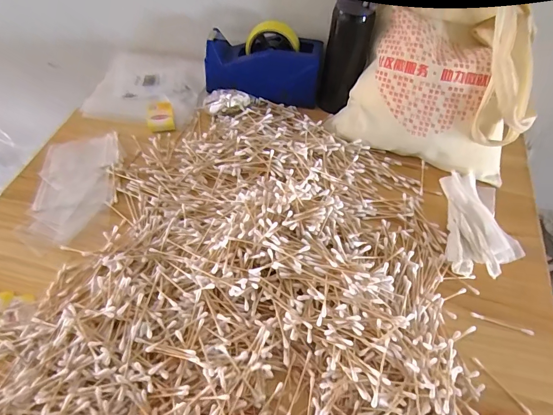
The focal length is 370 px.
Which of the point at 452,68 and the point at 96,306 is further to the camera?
the point at 452,68

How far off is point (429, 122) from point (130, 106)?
0.52m

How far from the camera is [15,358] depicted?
1.290 ft

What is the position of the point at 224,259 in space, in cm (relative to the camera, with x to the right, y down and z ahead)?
(-6.2, 6.2, 43.9)

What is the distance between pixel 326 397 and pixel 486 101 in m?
0.43

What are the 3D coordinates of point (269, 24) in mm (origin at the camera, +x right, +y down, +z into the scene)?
(-12, -300, 601)

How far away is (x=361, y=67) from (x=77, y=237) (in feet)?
1.65

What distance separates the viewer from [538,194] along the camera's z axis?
2.603ft

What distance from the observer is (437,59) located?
504 mm

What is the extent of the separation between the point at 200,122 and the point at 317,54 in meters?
0.23

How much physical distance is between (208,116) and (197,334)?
0.39 metres

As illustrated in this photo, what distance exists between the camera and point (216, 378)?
0.38 m

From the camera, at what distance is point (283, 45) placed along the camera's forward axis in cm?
60.9

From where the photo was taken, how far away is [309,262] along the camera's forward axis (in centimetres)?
43.2

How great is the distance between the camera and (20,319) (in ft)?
1.40

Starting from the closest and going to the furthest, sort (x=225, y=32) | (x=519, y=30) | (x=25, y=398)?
(x=25, y=398)
(x=519, y=30)
(x=225, y=32)

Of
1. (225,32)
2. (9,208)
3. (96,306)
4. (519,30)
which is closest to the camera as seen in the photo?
(96,306)

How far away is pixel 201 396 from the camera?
1.218 feet

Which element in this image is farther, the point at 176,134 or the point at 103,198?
the point at 176,134

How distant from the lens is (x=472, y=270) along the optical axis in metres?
0.49

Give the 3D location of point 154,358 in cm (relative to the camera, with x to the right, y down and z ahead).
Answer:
(-13.4, 16.6, 40.2)

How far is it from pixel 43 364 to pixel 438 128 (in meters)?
0.57

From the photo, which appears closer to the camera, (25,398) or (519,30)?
(25,398)
